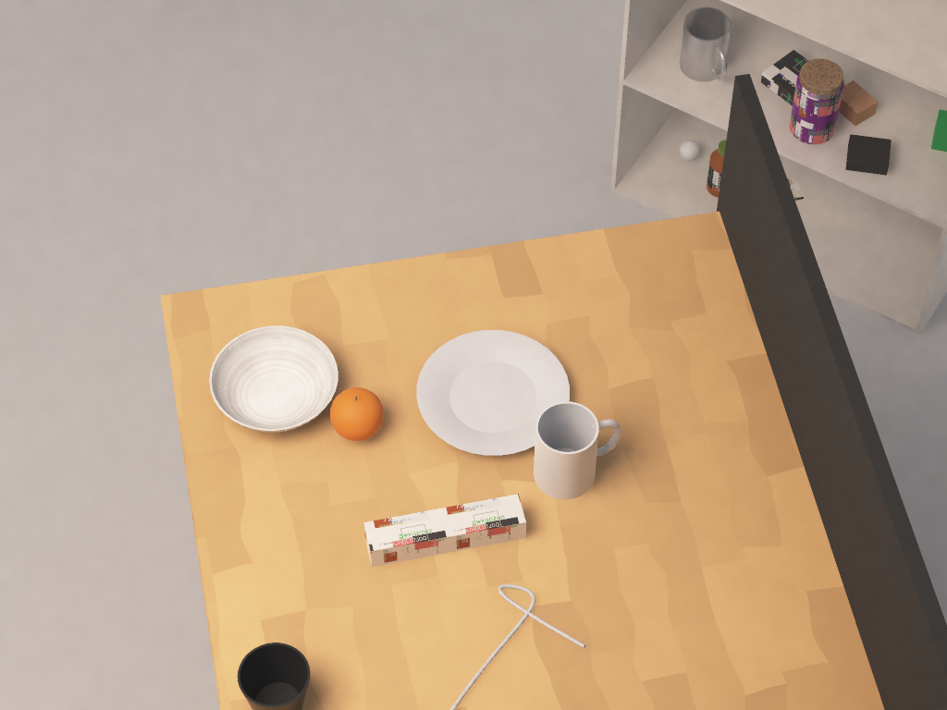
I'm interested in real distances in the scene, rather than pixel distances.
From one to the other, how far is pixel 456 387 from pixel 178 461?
1002mm

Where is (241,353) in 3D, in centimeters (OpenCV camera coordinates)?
(-31.2, -0.2, 309.7)

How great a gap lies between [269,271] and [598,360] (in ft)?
3.991

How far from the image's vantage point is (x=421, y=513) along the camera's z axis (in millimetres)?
2931

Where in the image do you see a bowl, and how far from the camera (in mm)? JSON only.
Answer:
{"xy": [274, 378], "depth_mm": 3097}

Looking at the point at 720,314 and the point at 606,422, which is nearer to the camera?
the point at 606,422

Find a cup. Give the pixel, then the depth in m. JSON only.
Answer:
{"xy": [274, 677], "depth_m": 2.821}

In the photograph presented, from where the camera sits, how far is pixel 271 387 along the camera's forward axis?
10.132 feet

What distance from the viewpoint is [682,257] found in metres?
3.225

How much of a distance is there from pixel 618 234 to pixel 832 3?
0.758 meters

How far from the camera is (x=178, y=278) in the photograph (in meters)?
4.188

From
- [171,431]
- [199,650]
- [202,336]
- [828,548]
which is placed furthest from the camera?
[171,431]

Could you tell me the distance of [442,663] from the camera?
2850 mm

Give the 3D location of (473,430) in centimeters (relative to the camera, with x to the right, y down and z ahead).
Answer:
(-0.1, 10.0, 304.7)

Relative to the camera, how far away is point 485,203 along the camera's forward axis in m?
4.293

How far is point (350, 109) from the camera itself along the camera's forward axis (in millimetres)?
4430

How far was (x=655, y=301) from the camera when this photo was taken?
3179mm

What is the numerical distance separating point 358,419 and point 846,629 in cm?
67.9

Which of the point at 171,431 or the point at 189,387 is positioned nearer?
the point at 189,387
